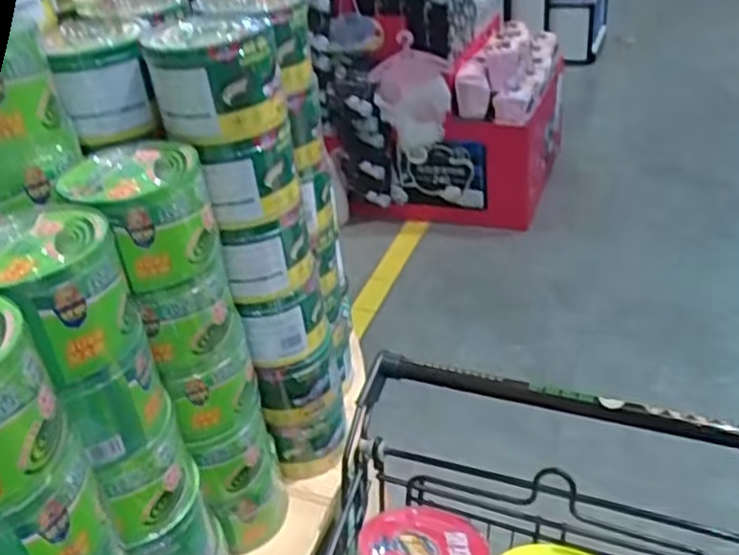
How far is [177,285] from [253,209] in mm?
132

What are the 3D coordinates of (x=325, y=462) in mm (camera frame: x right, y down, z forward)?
(-64, 271, 1040)

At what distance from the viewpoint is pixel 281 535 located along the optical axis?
0.96m

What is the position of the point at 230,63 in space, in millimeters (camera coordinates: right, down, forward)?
(-134, -206, 686)

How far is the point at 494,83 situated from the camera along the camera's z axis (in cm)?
270.8

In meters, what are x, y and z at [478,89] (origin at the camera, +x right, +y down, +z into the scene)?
(0.406, -0.699, 2.645)

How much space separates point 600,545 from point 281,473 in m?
0.46

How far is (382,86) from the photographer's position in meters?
2.69

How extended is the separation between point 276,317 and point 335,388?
18.3 cm

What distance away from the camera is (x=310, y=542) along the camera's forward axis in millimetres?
939

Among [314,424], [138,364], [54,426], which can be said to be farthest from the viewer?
[314,424]

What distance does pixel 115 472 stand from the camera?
0.66 m

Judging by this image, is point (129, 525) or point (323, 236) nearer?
point (129, 525)

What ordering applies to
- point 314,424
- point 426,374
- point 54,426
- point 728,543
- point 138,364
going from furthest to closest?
1. point 314,424
2. point 426,374
3. point 728,543
4. point 138,364
5. point 54,426

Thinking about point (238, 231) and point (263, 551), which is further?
point (263, 551)

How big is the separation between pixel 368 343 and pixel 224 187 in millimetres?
1963

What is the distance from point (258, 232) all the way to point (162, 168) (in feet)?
0.54

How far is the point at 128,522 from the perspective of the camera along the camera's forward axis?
0.70 metres

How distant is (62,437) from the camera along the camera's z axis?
0.53 meters

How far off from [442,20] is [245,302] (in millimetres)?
1822

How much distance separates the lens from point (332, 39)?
8.313ft

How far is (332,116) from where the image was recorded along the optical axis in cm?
281.7

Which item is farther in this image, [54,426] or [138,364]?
[138,364]
